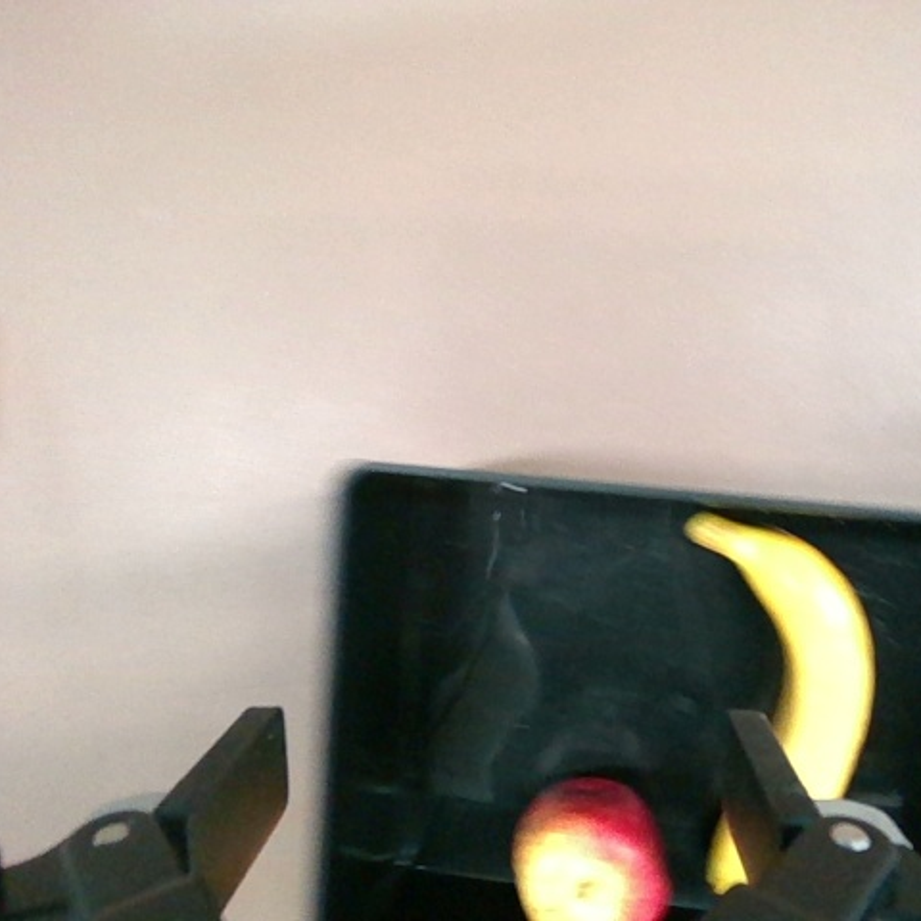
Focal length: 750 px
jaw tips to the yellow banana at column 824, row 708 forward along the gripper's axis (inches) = 6.6
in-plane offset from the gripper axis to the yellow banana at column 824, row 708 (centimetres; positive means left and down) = (-13.4, 6.2)
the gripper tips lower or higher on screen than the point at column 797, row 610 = lower
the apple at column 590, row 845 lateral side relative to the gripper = right
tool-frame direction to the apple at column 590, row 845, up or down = down
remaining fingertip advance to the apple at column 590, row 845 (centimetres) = 15.9
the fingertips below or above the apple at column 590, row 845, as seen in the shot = above
